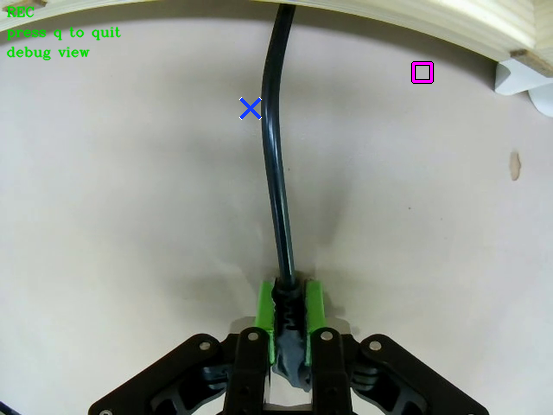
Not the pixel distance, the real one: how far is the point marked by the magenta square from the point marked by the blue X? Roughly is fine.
Approximately 8 centimetres.
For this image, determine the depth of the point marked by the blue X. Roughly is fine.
It's roughly 14 centimetres from the lens.
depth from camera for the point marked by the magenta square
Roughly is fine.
About 13 centimetres.
